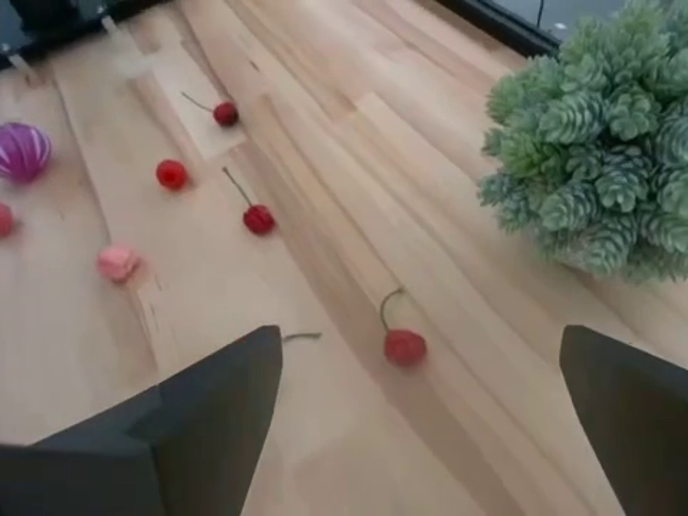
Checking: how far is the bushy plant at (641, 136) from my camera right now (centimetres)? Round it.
The bushy plant at (641, 136) sits about 19 centimetres away.
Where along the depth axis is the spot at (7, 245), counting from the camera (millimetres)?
Maybe 400 millimetres.
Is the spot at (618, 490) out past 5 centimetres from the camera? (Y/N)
Y
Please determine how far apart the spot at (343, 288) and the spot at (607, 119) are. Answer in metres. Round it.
Around 0.19 metres.
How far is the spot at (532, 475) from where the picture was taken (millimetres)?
229 millimetres.
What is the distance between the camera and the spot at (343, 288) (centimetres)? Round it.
Its depth is about 31 centimetres.
